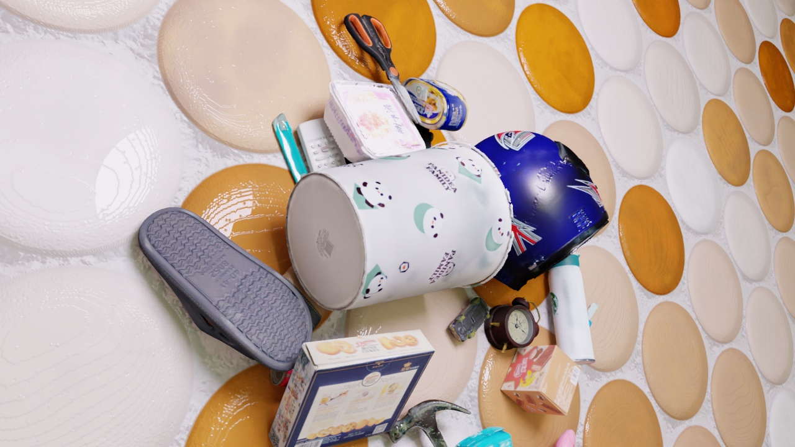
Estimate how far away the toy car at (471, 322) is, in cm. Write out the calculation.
Edge pixels: (485, 302), (454, 338)
True size ≈ 8.1 cm
Size in pixels = sqrt((485 - 454)^2 + (338 - 302)^2) = 48 px
Focal length ≈ 570 px
Depth = focal length * true size / size in pixels = 570 * 8.1 / 48 = 96.2 cm
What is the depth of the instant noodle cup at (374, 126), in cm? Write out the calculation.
Edge pixels: (326, 124), (415, 124)
True size ≈ 14.2 cm
Size in pixels = 415 - 326 = 89 px
Depth = focal length * true size / size in pixels = 570 * 14.2 / 89 = 90.9 cm
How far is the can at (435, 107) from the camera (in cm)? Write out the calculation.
Edge pixels: (404, 81), (464, 125)
True size ≈ 12.6 cm
Size in pixels = sqrt((464 - 404)^2 + (125 - 81)^2) = 74 px
Depth = focal length * true size / size in pixels = 570 * 12.6 / 74 = 97.1 cm
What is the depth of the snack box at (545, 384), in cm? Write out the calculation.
Edge pixels: (502, 383), (578, 383)
True size ≈ 13.5 cm
Size in pixels = 578 - 502 = 76 px
Depth = focal length * true size / size in pixels = 570 * 13.5 / 76 = 101.2 cm
